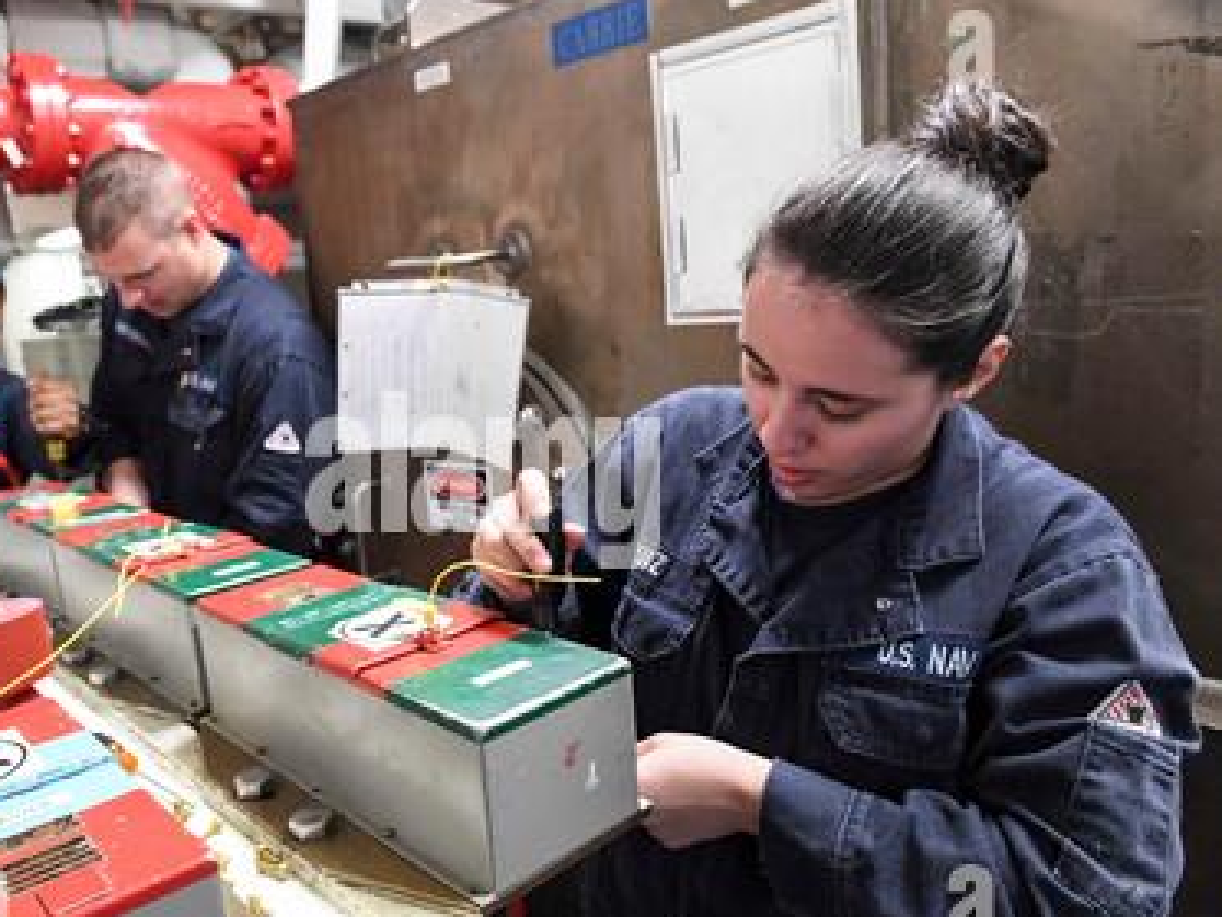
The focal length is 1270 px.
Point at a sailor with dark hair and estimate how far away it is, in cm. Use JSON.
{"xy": [875, 616], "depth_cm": 89.2}
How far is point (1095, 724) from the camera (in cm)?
79.1
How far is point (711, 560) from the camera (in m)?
0.98
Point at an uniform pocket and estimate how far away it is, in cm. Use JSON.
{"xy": [1125, 826], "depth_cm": 78.6}
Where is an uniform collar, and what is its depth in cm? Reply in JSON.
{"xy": [921, 504], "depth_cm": 89.2}
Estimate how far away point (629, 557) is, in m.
1.05
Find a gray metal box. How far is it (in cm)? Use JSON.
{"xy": [438, 734], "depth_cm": 76.5}
